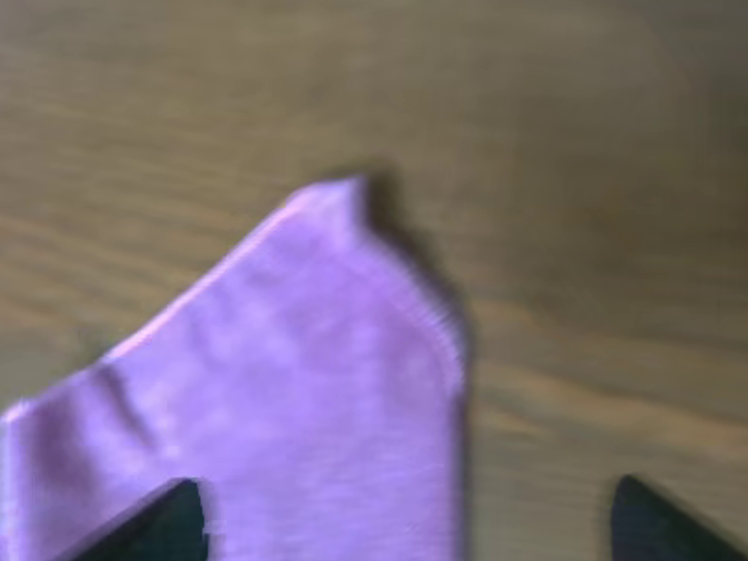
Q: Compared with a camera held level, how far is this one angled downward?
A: 78 deg.
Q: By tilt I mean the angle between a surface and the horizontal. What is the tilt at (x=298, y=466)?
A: 1 deg.
